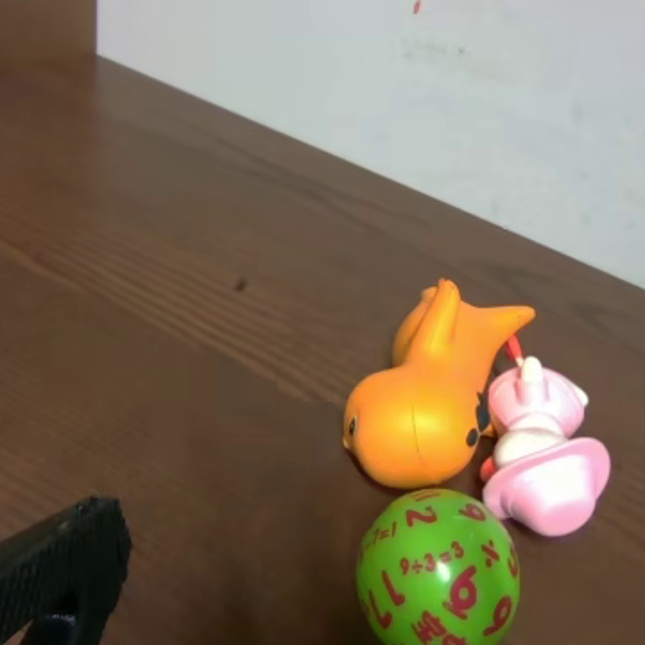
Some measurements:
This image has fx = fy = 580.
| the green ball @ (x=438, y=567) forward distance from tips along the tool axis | 3.2 inches |
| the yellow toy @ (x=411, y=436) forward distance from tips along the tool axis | 6.0 inches |
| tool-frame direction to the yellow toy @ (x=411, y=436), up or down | down |
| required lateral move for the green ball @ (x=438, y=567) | right |
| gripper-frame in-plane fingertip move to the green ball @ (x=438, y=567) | right: 0.7 inches, down: 4.0 inches |
